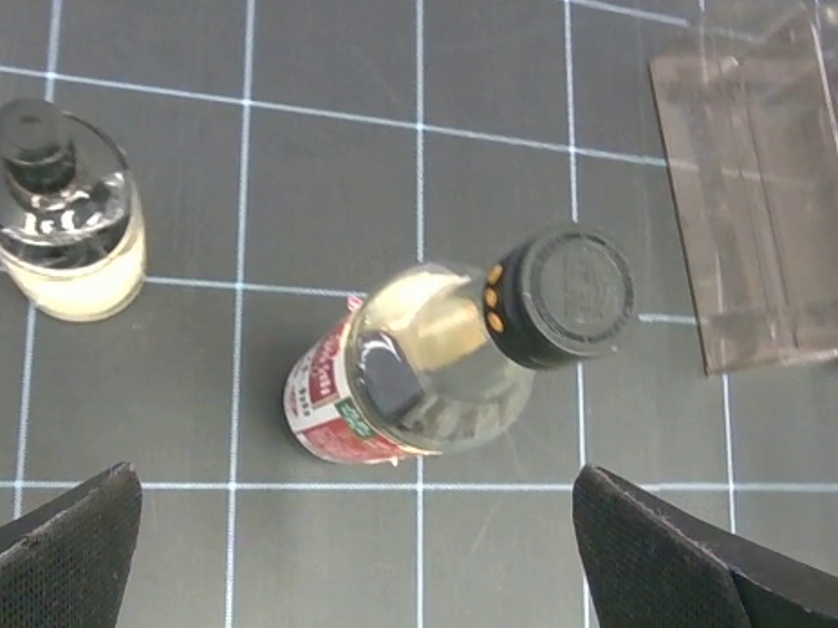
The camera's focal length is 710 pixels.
How far left/right must the TCP travel to sit in line with the tall bottle seen at [425, 372]? Measure in centimeters. right 2.0
How far am I from the cap seen at [560, 295], measured at the fingertips? Measure in centimeters. Leave out the unit. 6.0
what's the forward distance to the tall bottle seen at [425, 372] from the fingertips along the gripper's axis
Measure in centimeters. Leave out the unit. 6.0
